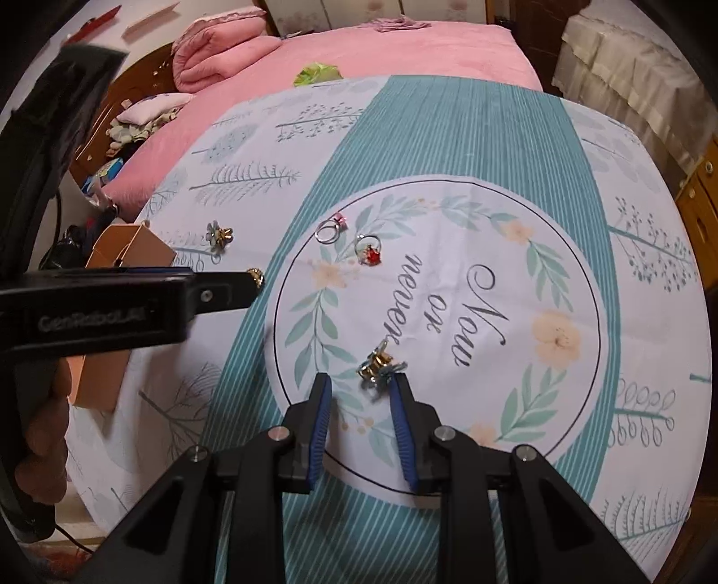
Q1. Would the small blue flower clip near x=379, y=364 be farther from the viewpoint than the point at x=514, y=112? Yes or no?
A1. no

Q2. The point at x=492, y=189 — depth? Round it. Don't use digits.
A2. sixteen centimetres

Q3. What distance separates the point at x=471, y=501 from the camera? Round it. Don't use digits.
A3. five centimetres

